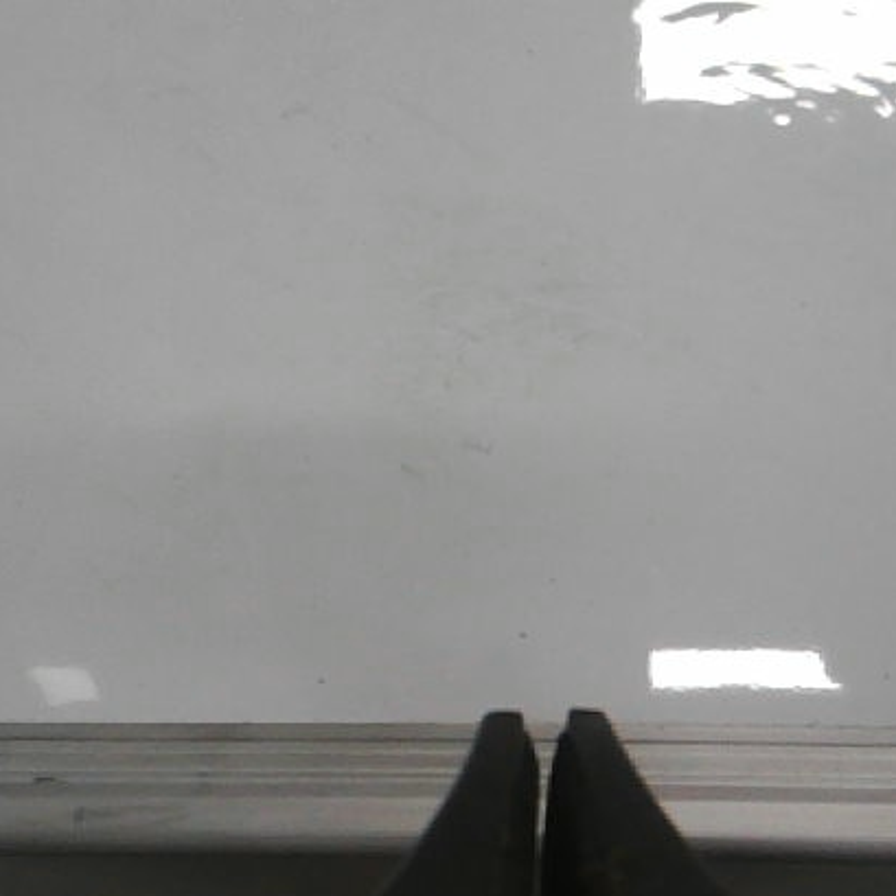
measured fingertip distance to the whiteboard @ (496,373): 9.2cm
